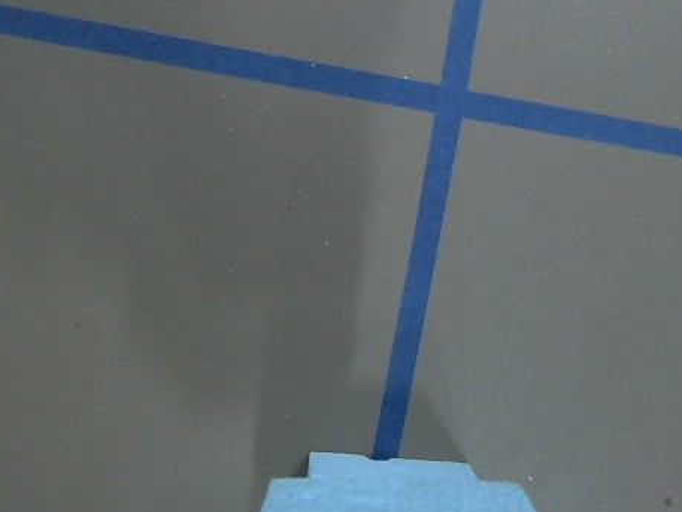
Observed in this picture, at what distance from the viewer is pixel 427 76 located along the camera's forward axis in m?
0.250

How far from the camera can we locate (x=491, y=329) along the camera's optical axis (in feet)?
0.849

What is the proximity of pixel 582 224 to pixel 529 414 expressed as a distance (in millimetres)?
74

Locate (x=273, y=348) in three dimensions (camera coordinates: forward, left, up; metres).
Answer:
(0.257, 0.025, -0.034)

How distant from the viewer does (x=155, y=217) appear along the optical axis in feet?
0.825

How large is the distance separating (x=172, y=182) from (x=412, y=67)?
0.315 ft

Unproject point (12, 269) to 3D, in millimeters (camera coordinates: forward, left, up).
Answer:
(251, 119, -5)

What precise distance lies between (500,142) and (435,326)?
72 millimetres

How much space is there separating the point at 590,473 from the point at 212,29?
0.217m

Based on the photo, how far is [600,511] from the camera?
26.6 cm

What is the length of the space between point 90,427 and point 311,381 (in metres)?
0.084

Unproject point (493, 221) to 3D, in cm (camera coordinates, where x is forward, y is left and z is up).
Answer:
(25.6, -5.6, 1.3)

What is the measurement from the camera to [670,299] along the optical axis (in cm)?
26.0

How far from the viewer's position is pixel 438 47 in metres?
0.249

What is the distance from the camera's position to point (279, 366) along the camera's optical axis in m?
0.257

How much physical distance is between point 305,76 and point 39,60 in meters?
0.094

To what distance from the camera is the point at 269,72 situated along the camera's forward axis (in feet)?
0.815

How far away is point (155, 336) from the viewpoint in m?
0.255
